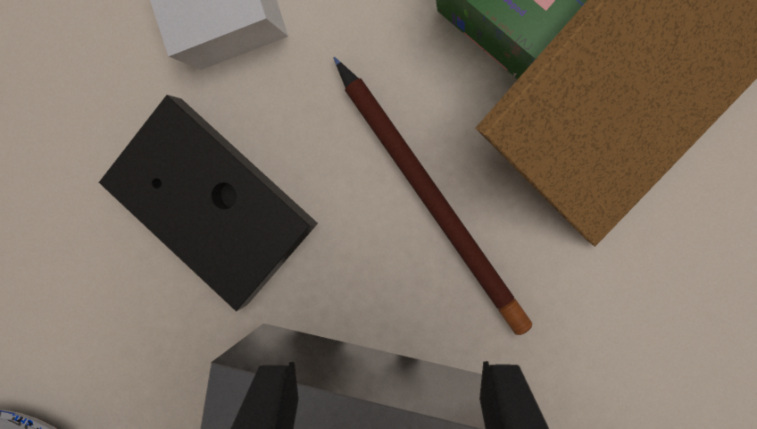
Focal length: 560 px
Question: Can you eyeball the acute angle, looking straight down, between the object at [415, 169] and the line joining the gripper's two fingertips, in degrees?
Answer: 55

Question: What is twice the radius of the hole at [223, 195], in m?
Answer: 0.011

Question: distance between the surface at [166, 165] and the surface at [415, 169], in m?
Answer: 0.107

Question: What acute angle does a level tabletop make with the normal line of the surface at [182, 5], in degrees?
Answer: 90

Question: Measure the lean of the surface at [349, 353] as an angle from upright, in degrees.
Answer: 0

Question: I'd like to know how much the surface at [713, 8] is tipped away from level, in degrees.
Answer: 44

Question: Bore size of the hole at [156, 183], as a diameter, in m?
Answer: 0.005

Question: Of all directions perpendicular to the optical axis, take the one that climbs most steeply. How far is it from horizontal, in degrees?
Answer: 9

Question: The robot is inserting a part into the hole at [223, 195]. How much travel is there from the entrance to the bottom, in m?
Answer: 0.010

